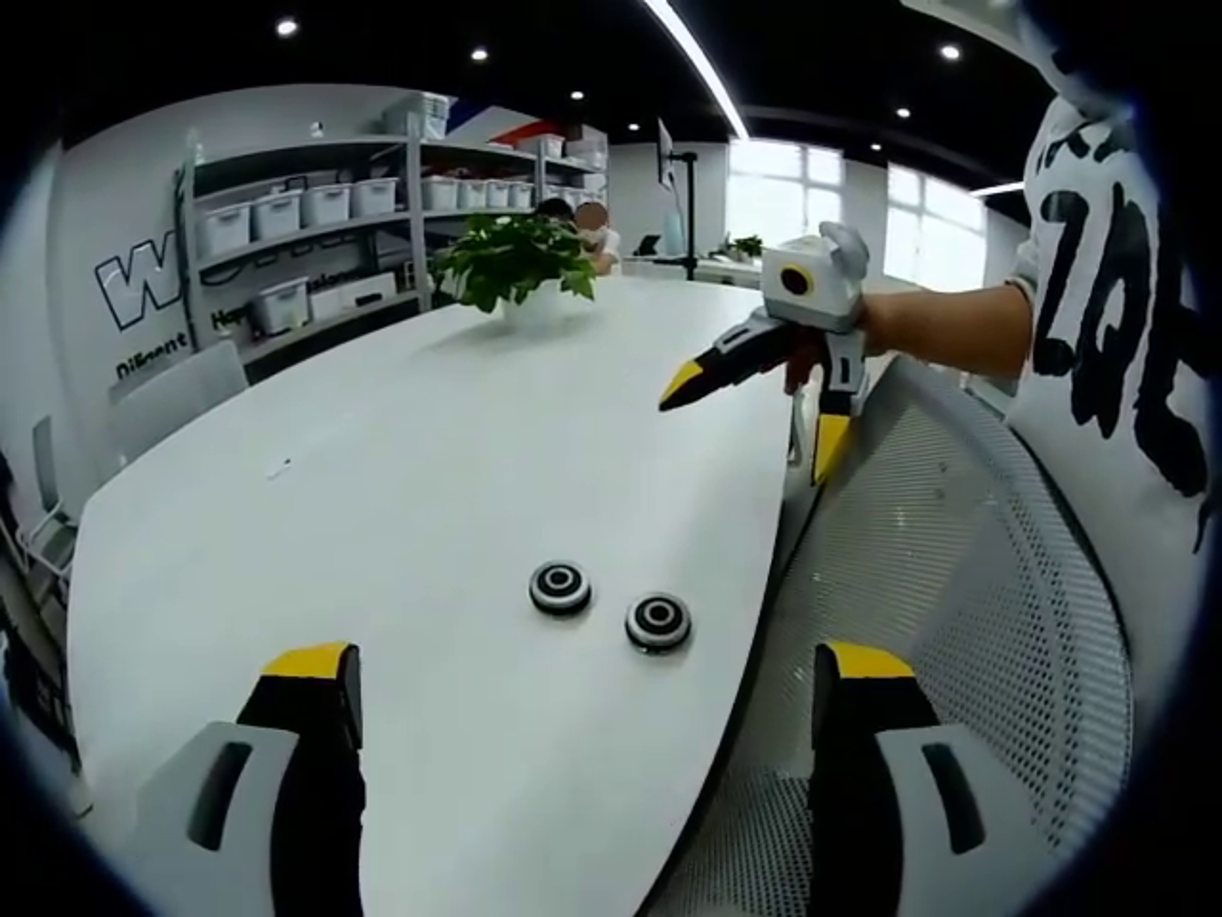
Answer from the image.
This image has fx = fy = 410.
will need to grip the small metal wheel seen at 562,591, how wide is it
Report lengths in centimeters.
About 4.3 cm.
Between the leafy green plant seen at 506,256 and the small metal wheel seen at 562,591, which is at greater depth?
The leafy green plant.
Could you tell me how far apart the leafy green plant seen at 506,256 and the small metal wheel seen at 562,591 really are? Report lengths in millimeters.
About 782 mm.
